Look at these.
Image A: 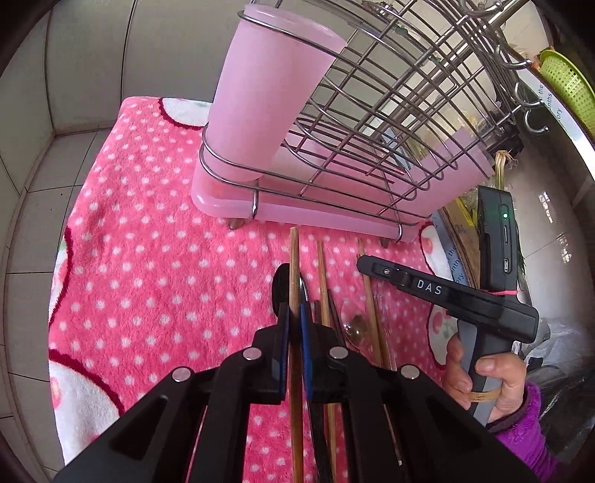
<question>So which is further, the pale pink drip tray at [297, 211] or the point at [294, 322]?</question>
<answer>the pale pink drip tray at [297, 211]</answer>
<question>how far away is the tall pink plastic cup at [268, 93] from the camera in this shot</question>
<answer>10.2 centimetres</answer>
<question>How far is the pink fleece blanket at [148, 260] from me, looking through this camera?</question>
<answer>15.0 centimetres</answer>
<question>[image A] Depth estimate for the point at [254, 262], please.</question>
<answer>19.2 centimetres</answer>
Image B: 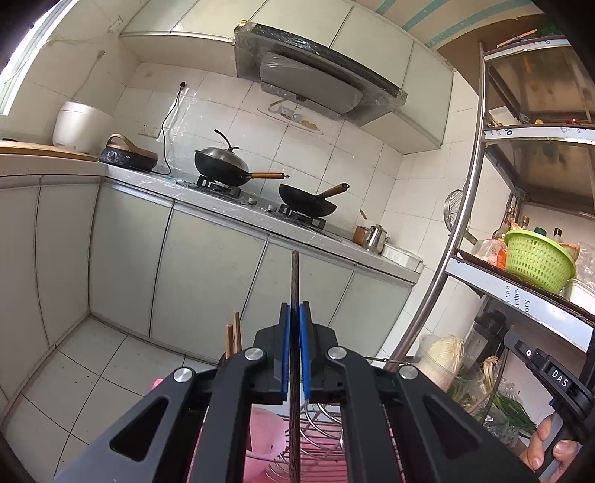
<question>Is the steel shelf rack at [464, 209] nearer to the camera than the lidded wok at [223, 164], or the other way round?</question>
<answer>the steel shelf rack</answer>
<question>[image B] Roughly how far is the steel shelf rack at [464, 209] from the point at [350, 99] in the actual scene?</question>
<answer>96.2 centimetres</answer>
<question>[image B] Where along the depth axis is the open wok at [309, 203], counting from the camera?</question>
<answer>105.3 centimetres</answer>
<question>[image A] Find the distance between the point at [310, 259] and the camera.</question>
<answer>22.0 centimetres</answer>
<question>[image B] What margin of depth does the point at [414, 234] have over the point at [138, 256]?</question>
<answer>39.9 centimetres</answer>
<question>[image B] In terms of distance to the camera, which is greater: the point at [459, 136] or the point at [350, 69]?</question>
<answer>the point at [459, 136]</answer>
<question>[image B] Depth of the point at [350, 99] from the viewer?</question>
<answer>105.5 centimetres</answer>
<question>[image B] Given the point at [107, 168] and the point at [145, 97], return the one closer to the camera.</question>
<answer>the point at [107, 168]</answer>
